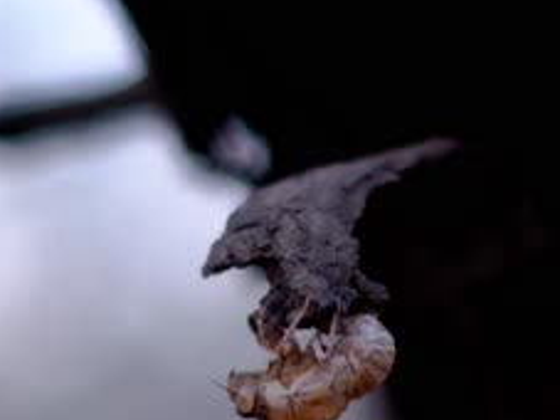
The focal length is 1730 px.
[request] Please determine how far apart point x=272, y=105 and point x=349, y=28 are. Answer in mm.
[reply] 28
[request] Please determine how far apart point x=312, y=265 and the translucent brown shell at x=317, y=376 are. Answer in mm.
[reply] 19
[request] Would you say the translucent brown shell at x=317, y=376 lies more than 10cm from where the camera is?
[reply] yes
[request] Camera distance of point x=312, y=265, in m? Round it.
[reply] 0.27
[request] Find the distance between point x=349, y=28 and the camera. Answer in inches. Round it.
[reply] 13
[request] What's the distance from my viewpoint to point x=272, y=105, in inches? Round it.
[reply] 14
